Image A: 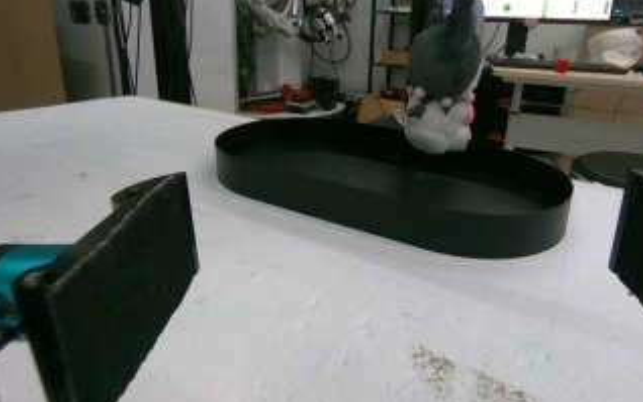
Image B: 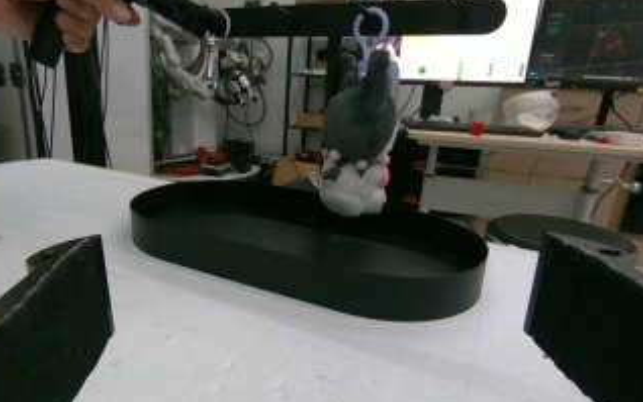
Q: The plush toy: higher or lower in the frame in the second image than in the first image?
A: lower
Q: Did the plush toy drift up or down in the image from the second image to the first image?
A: up
